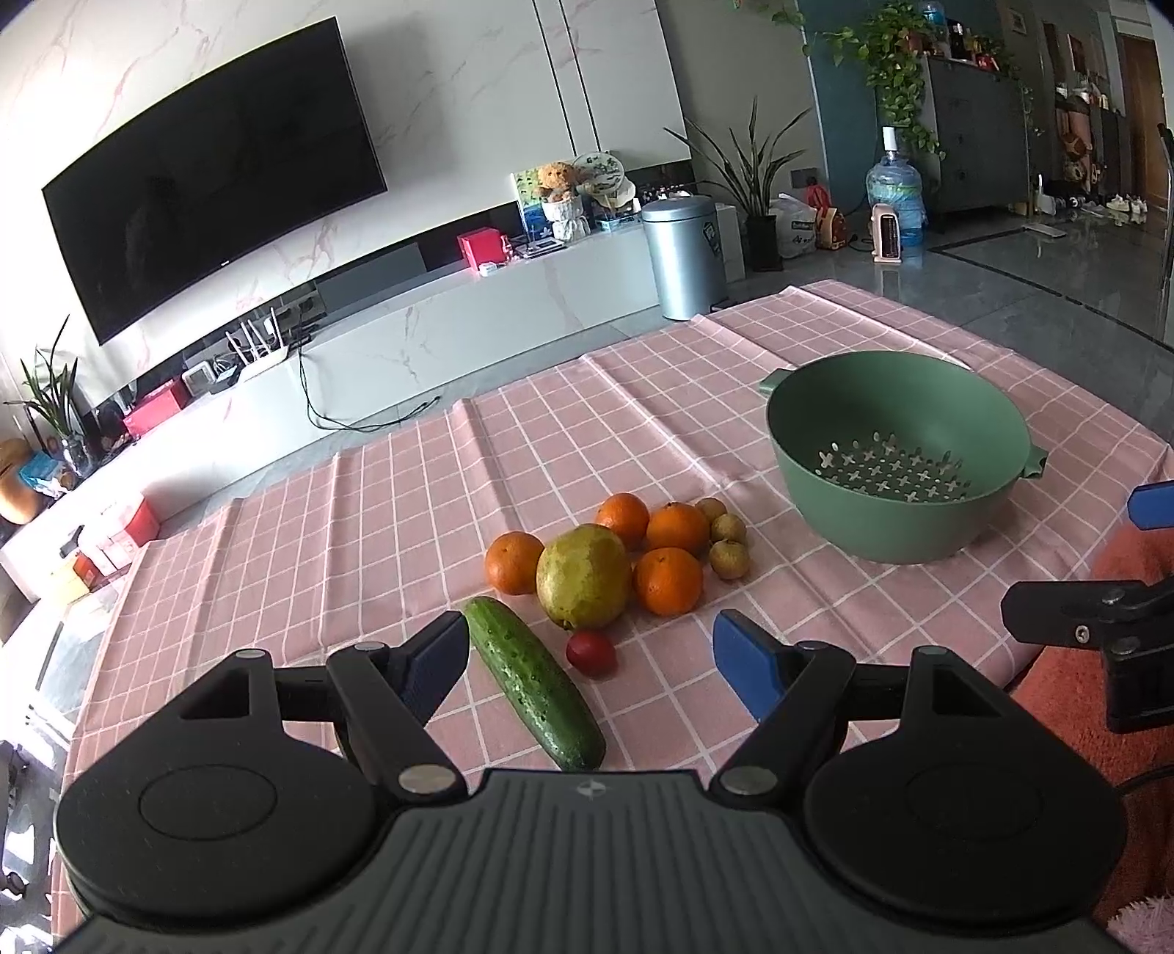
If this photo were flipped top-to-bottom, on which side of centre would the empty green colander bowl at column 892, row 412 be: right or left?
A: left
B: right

B

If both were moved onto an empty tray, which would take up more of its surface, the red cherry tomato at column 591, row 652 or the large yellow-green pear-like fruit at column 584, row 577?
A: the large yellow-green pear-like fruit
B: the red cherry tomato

A

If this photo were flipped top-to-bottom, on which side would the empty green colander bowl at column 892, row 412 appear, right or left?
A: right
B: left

A

